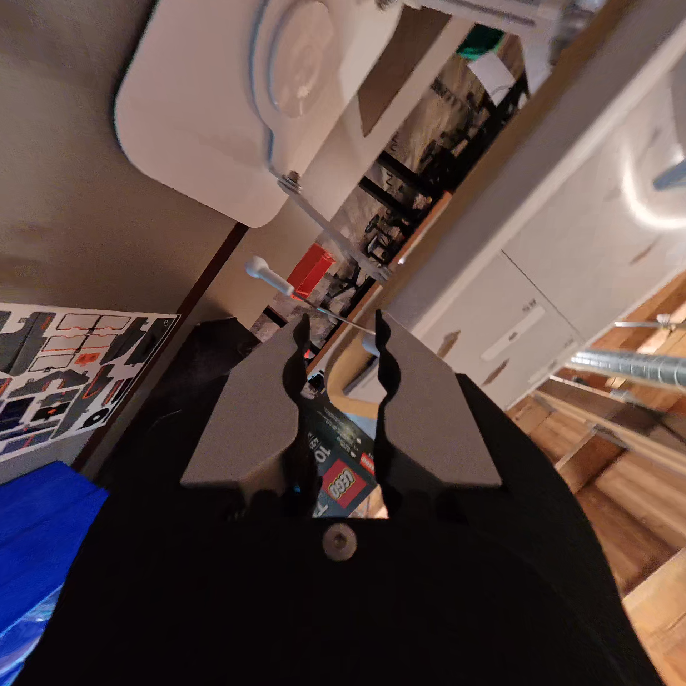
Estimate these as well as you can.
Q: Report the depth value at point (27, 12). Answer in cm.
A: 10.0 cm
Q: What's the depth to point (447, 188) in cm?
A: 161.9 cm
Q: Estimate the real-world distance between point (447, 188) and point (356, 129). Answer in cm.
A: 155.9 cm
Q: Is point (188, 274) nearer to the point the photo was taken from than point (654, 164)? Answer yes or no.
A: No
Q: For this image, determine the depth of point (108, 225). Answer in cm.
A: 17.0 cm
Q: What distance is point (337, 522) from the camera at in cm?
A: 5.2 cm
